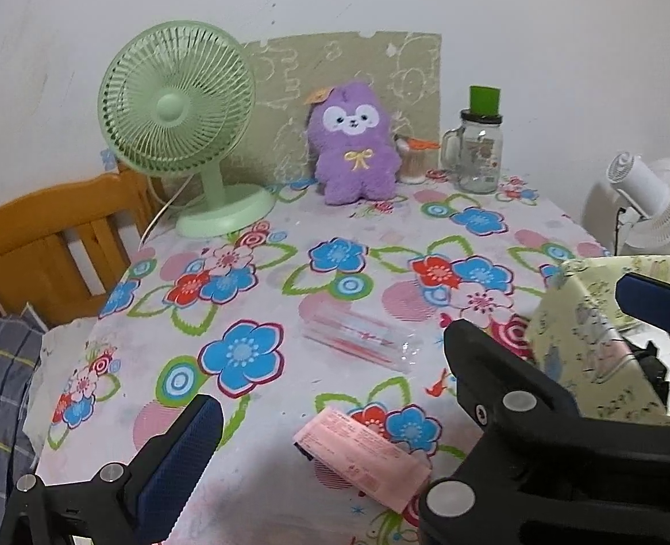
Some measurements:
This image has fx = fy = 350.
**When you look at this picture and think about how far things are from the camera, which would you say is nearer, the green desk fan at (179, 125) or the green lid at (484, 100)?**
the green desk fan

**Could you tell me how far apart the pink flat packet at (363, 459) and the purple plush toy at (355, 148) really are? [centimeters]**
44.9 cm

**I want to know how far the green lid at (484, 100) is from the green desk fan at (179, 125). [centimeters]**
44.7 cm

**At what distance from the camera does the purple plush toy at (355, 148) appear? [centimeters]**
52.8 cm

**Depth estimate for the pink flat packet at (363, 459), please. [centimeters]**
21.0 cm

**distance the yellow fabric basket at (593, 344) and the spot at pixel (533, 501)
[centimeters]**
19.0 cm

